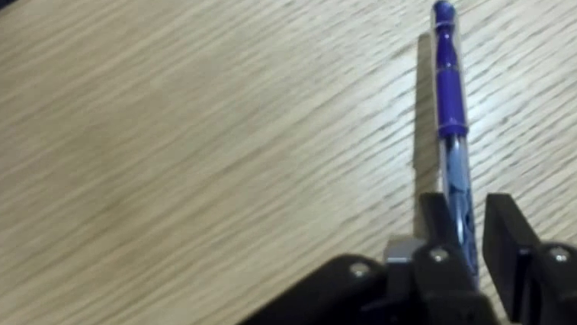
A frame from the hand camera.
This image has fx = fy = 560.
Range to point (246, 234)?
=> 204 mm.
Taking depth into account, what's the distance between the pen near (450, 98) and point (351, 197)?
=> 52 mm.
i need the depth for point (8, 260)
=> 212 mm.
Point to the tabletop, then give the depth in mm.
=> (174, 161), 212 mm
